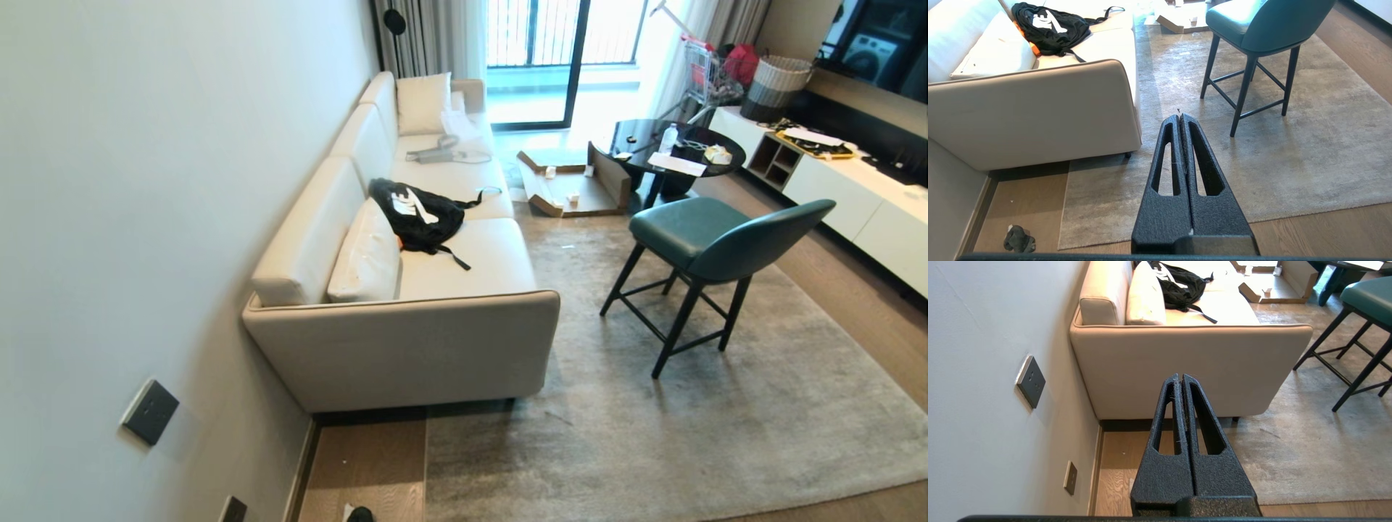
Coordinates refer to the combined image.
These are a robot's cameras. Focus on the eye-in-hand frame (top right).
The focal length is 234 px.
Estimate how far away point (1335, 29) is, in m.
1.996
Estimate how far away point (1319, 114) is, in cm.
142.4
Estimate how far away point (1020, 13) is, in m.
1.268
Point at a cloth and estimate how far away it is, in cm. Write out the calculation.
Position in the image: (1018, 238)
Endpoints: (1006, 236), (1035, 244)
Apparent size = sqrt((1035 - 1006)^2 + (244 - 236)^2) = 30 px
Real size: about 13.3 cm
Depth = focal length * real size / apparent size = 234 * 13.3 / 30 = 103.7 cm
